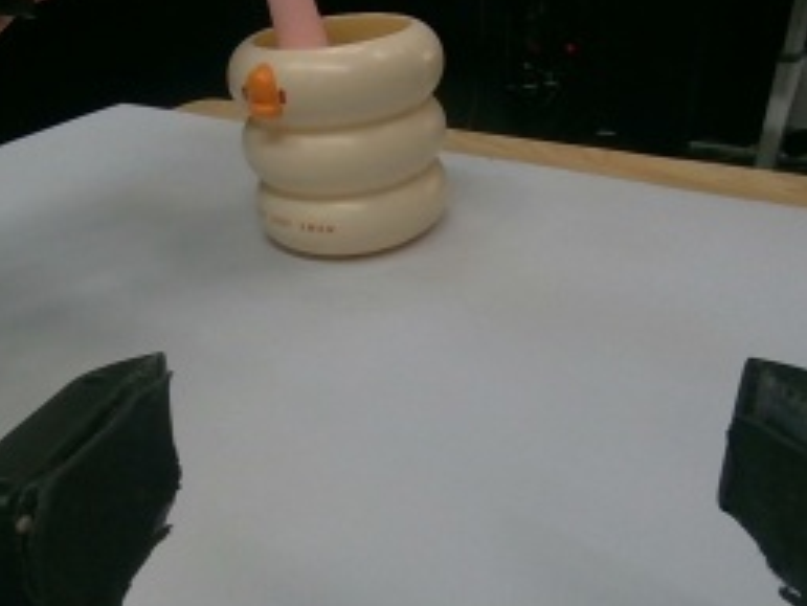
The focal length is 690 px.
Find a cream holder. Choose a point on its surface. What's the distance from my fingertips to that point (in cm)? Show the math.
Where the fingertips would meet: pixel (432, 397), depth: about 11.2 cm
Cream holder: pixel (343, 114), depth: about 29.8 cm
Forward = object depth - fingertip depth = 29.8 - 11.2 = 18.6 cm
Right of the fingertips: about -2.4 cm
Down from the fingertips: about -11.3 cm
Distance = sqrt(forward^2 + right^2 + down^2) = sqrt(18.6^2 + (-2.4)^2 + (-11.3)^2) = 21.9 cm
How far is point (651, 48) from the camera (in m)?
1.678
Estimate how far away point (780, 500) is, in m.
0.081
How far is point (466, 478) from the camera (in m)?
0.215
